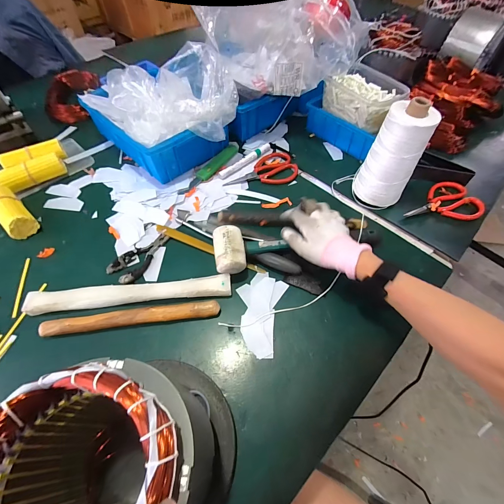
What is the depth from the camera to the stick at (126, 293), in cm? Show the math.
Edge pixels: (22, 305), (231, 285)
True size parallel to the image plane: about 32.3 cm
Size in pixels = sqrt((231 - 22)^2 + (305 - 285)^2) = 210 px
Focal length: about 260 px
Distance from the camera = focal length * true size / size in pixels = 260 * 32.3 / 210 = 40.0 cm
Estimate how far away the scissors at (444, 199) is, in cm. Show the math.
Edge pixels: (405, 213), (481, 216)
True size parallel to the image plane: about 14.7 cm
Size in pixels = sqrt((481 - 405)^2 + (216 - 213)^2) = 76 px
Distance from the camera = focal length * true size / size in pixels = 260 * 14.7 / 76 = 50.3 cm
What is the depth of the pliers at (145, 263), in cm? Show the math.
Edge pixels: (106, 273), (168, 239)
True size parallel to the image plane: about 12.1 cm
Size in pixels = sqrt((168 - 106)^2 + (273 - 239)^2) = 71 px
Distance from the camera = focal length * true size / size in pixels = 260 * 12.1 / 71 = 44.3 cm
